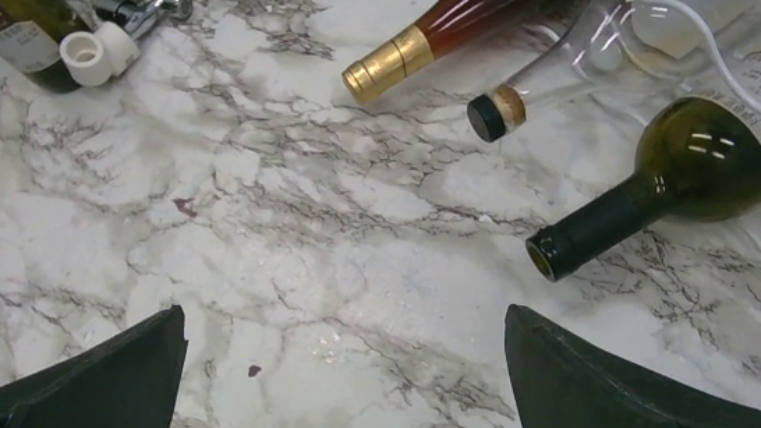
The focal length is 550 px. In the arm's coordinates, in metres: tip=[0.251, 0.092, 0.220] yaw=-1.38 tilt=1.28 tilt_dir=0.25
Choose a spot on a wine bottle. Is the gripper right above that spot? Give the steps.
Wine bottle: at (711, 158)
Where the gripper would land: (427, 412)
Gap right in the image ≈ 0.164 m
Gap up in the image ≈ 0.112 m
Image right, in the arm's axes = (cos(yaw), sin(yaw)) = (cos(-1.38), sin(-1.38)) = (0.190, -0.982)
Image up, in the arm's axes = (-sin(yaw), cos(yaw)) = (0.982, 0.190)
Move = gap right × image right + gap up × image up = 0.164 × (0.190, -0.982) + 0.112 × (0.982, 0.190) = (0.141, -0.140) m
Goal = tip + move = (0.251, 0.092) + (0.141, -0.140) = (0.392, -0.048) m
Length of the move = √(0.141² + (-0.140)²) = 0.199 m
Lined up (within 0.02 m)? 0.199 ≥ 0.02, so no
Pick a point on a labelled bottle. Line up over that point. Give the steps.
Labelled bottle: at (627, 43)
Where the gripper would land: (427, 412)
Gap right in the image ≈ 0.158 m
Gap up in the image ≈ 0.238 m
Image right, in the arm's axes = (cos(yaw), sin(yaw)) = (cos(-1.38), sin(-1.38)) = (0.190, -0.982)
Image up, in the arm's axes = (-sin(yaw), cos(yaw)) = (0.982, 0.190)
Move = gap right × image right + gap up × image up = 0.158 × (0.190, -0.982) + 0.238 × (0.982, 0.190) = (0.264, -0.110) m
Goal = tip + move = (0.251, 0.092) + (0.264, -0.110) = (0.515, -0.018) m
Length of the move = √(0.264² + (-0.110)²) = 0.286 m
Lined up before moving (within 0.02 m)? 0.286 ≥ 0.02, so no
